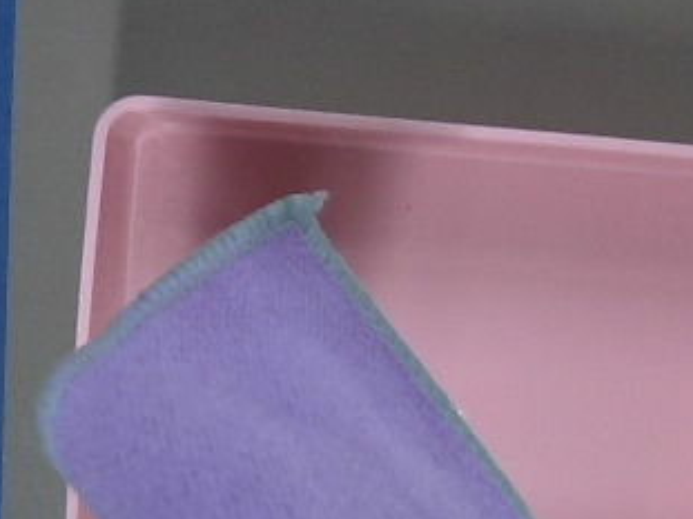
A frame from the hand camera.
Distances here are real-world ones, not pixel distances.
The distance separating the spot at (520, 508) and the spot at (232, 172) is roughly 9.4in.
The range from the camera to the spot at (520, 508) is 8.8in.
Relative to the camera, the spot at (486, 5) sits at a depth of 17.3in.
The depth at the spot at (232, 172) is 16.9in.
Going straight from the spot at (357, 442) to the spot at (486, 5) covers 10.4in.
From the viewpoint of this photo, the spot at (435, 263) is 17.7in away.
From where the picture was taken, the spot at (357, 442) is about 8.9in away.
